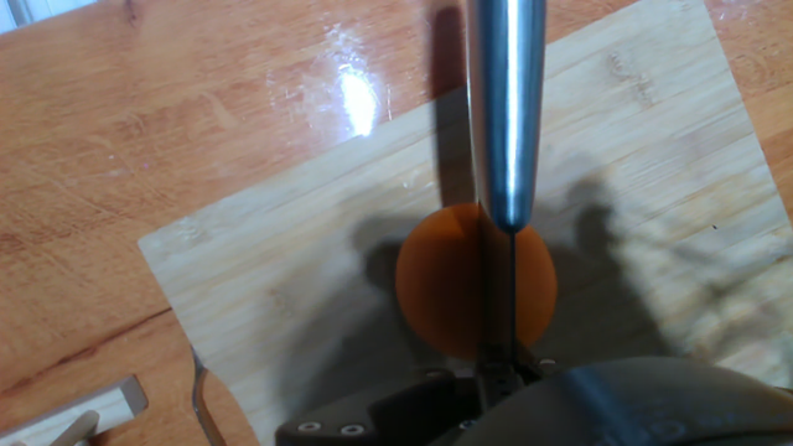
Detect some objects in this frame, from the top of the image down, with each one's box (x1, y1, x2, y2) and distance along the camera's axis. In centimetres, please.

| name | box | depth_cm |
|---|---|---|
| wooden cutting board | [139, 0, 793, 444] | 31.5 |
| light wooden block | [0, 377, 147, 446] | 30.5 |

